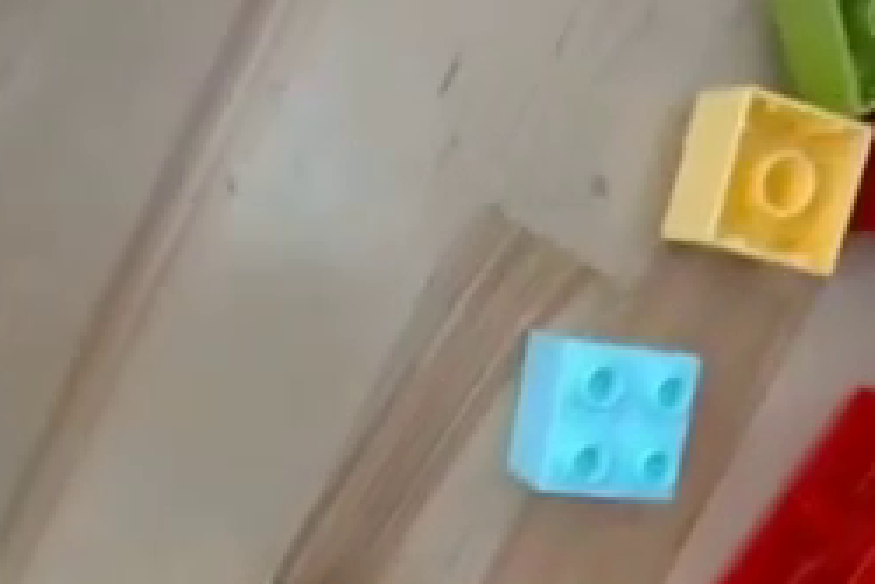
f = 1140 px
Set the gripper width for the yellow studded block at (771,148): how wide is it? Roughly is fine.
4 centimeters
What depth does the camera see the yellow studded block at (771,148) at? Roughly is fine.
23 centimeters
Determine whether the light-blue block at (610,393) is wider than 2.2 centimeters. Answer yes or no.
yes
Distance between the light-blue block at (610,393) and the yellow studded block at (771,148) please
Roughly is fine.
6 centimeters
